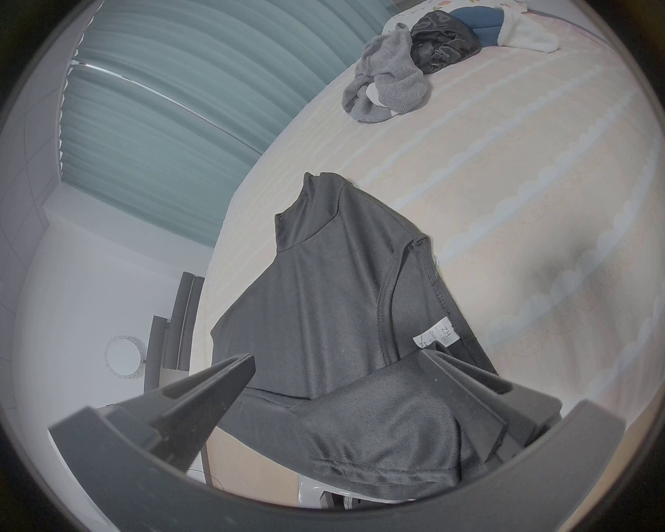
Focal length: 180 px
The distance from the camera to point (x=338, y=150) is 32.3 cm.
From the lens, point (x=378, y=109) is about 25.9 cm away.
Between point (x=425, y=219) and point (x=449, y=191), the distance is 3.8 cm.
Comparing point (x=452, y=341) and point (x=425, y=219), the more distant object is point (x=425, y=219).
